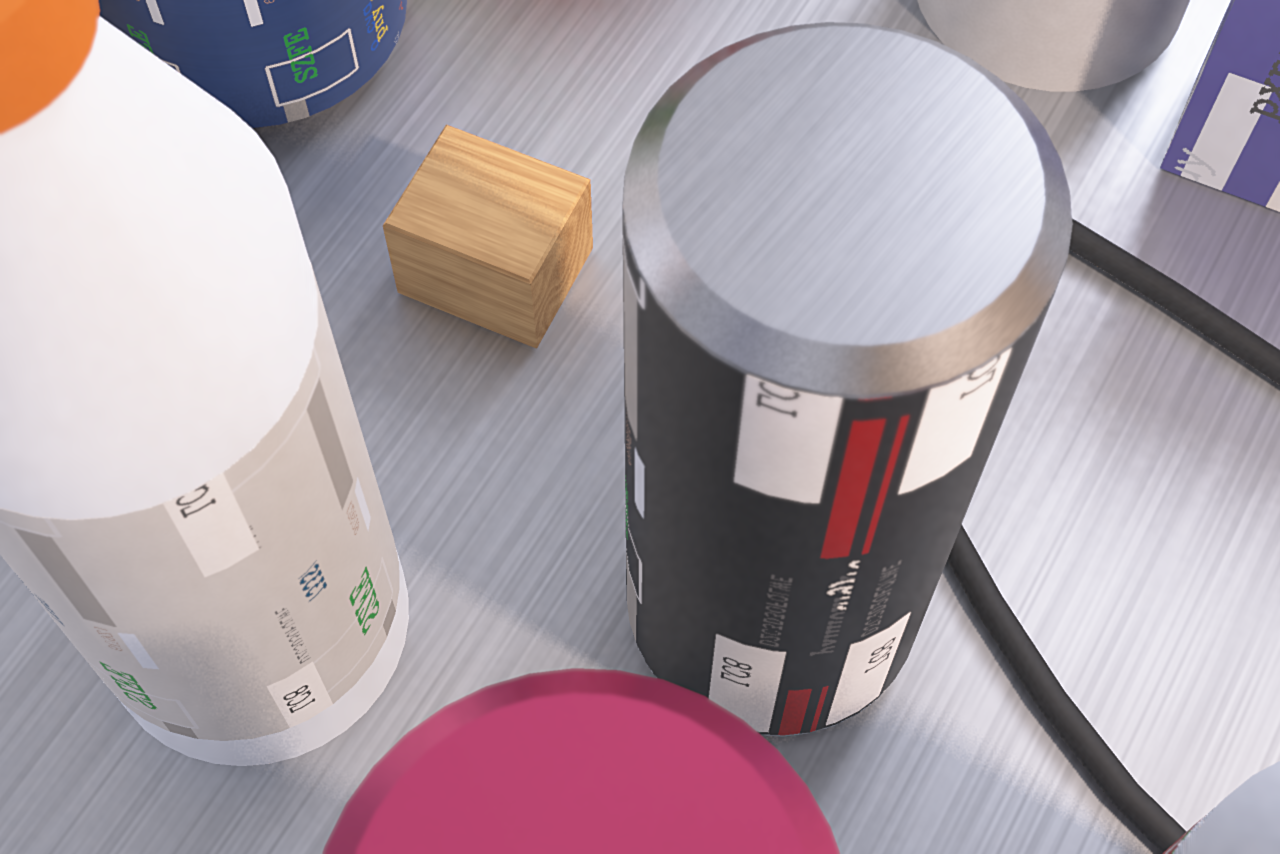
> What's the as-the-crow-flies distance from the can near (820,353) to the block near (490,235)?
A: 6.7 centimeters
B: 14.7 centimeters
B
> What's the camera's distance to the block near (490,235)?
A: 65.2 centimeters
B: 33.1 centimeters
B
> how far past the spot at pixel (190,307) is the spot at pixel (1201,404), depth-wise
A: 14.5 centimeters
B: 31.6 centimeters
A
> Guess how far the can near (820,353) is from the lens.
A: 19.5 centimeters
B: 28.8 centimeters
C: 42.4 centimeters
A
> does the spot at pixel (918,719) sit closer to the lens than the spot at pixel (971,136) does
A: Yes
B: No
B
> Could you estimate how far the spot at pixel (1206,109) is from the camera?
A: 72.6 centimeters
B: 34.8 centimeters
C: 16.7 centimeters
B
